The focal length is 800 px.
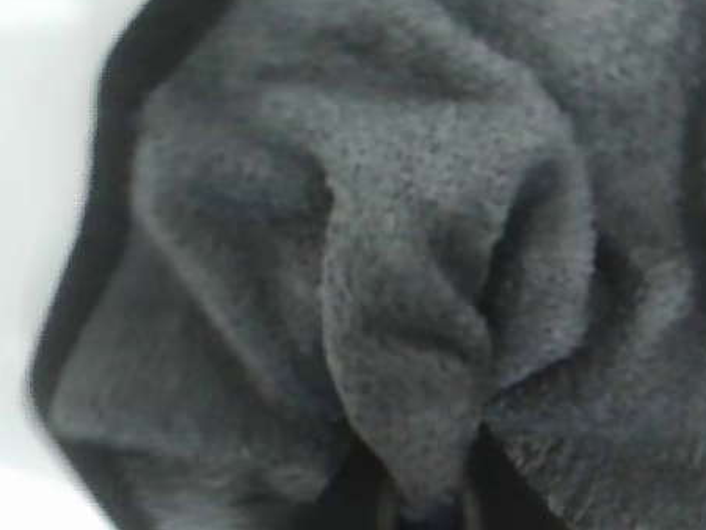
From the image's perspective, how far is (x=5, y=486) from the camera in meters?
0.156

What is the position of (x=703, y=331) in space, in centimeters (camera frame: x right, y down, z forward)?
(5.6, 1.1, 12.6)

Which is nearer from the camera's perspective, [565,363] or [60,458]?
[565,363]

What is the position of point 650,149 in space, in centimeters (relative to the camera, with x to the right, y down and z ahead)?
(4.8, -1.9, 12.7)

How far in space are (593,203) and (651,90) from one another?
0.79 inches

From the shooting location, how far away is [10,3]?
0.133 m

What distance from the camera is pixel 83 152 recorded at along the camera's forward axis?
0.452 feet

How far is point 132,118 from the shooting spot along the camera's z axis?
0.135 meters

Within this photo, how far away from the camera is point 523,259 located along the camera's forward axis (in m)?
0.122

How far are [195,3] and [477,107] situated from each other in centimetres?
4.8

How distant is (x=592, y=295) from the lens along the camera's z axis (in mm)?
126

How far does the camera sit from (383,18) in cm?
12.3

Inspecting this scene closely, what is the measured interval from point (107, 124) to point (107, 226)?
0.017m

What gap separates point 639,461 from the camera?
0.126m

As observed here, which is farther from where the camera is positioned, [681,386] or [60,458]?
[60,458]

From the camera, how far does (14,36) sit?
0.134 metres

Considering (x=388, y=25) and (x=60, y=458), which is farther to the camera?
(x=60, y=458)

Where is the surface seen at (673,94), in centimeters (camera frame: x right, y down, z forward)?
(5.1, -2.7, 12.5)

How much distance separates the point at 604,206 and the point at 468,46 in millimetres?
33

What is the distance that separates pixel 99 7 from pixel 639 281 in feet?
0.315

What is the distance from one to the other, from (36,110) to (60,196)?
0.015m
